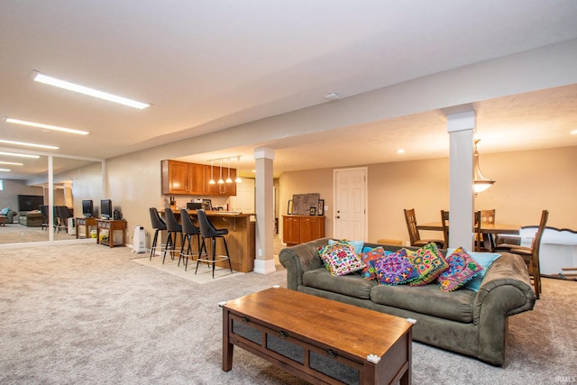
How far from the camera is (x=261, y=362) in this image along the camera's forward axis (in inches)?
84.1

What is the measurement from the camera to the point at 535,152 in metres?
5.10

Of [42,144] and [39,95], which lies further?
[42,144]

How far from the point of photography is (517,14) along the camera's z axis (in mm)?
1998

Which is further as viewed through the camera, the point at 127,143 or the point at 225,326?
the point at 127,143

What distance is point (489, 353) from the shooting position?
2.07 metres

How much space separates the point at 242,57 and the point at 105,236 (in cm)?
715

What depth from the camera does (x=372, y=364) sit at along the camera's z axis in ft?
4.40

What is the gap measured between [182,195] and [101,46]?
4.62 metres

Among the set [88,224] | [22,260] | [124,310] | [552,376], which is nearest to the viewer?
[552,376]

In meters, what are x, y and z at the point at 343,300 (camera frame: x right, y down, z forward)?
(0.55, 1.10, 2.88)

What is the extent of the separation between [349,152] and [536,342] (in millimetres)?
3777

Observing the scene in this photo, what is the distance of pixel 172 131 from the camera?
515cm

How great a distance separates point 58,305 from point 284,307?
295 cm

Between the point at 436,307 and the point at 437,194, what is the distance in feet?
14.4

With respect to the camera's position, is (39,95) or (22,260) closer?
(39,95)

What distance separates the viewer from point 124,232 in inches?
295

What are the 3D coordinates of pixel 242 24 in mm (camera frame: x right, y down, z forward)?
(-349, -1260, 2131)

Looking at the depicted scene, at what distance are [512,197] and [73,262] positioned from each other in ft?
27.7

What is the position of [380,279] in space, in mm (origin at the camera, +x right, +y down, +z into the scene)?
(914, 865, 2805)

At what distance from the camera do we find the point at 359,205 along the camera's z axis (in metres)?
7.22

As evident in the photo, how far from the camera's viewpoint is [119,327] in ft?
8.88

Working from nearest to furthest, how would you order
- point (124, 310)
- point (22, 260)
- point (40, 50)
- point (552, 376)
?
point (552, 376) < point (40, 50) < point (124, 310) < point (22, 260)
